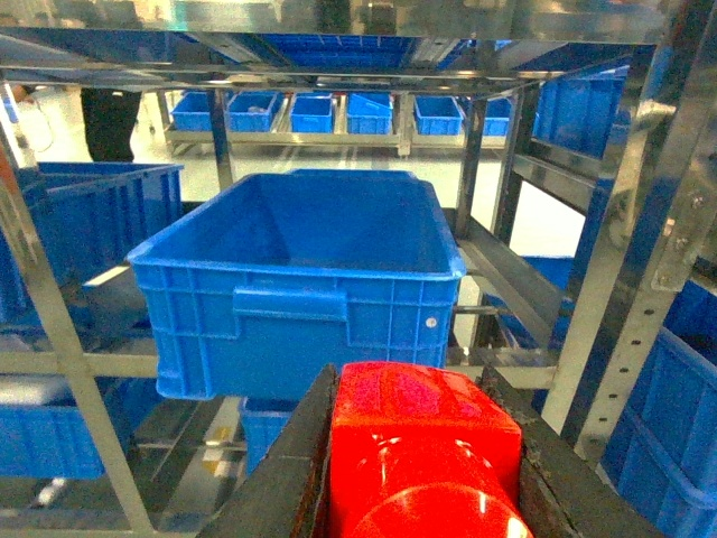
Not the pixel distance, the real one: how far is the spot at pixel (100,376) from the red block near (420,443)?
65.7 centimetres
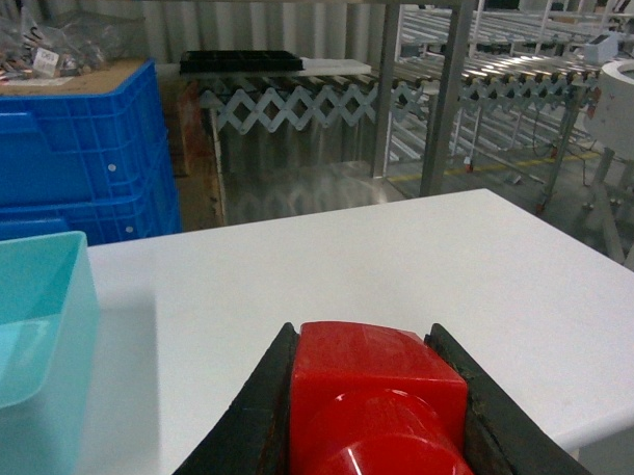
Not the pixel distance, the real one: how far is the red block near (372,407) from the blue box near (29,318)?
52.9 centimetres
